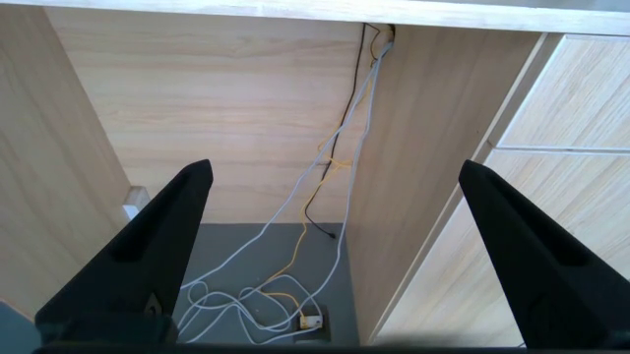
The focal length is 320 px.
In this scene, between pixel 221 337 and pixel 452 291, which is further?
pixel 221 337

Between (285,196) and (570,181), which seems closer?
(570,181)

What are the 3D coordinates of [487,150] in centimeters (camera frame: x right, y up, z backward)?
(19.6, 3.9, -37.9)

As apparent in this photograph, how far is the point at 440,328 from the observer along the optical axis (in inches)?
31.84

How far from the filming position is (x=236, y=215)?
124.7 centimetres

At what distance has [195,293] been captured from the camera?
1.114 m

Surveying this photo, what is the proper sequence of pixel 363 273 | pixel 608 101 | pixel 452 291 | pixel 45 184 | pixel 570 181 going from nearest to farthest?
pixel 608 101 → pixel 570 181 → pixel 452 291 → pixel 45 184 → pixel 363 273

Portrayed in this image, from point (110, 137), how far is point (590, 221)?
44.51 inches

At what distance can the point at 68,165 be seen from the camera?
798mm

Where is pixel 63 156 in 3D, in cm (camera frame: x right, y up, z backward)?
(-61.1, 6.8, -78.2)

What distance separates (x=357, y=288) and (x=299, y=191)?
381 millimetres

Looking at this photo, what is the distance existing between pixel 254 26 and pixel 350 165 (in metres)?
0.514

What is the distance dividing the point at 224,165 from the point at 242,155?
0.074m

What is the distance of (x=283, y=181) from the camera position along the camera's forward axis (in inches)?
44.39

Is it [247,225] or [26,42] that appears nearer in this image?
[26,42]

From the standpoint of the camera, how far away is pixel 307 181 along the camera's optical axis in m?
1.136

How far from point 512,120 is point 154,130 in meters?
0.916

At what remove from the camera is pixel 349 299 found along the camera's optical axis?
1.119 m

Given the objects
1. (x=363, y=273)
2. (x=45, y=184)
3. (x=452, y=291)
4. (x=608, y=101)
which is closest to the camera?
(x=608, y=101)

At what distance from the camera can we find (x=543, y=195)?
0.432 m

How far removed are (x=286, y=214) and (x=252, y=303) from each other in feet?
1.113

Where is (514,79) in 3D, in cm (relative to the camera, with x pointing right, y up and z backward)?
(20.0, 10.8, -33.4)

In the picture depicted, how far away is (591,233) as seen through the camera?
1.659ft
